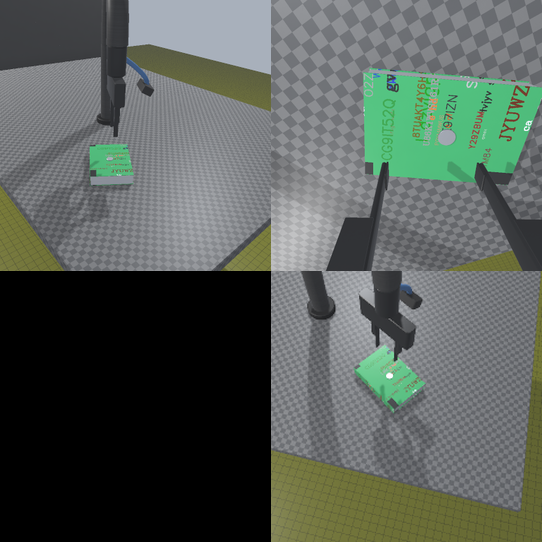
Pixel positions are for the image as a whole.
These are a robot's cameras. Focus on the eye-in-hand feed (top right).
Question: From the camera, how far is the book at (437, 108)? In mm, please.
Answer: The camera is 206 millimetres from the book at (437, 108).

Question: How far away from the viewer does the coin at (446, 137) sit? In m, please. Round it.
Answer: Around 0.22 metres.

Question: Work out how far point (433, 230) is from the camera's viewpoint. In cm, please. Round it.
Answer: The camera is 33 centimetres from point (433, 230).

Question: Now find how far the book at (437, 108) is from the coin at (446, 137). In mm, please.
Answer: Roughly 35 millimetres.

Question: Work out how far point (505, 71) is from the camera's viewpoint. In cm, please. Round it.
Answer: About 22 centimetres.

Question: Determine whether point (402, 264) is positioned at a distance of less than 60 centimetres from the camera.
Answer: yes

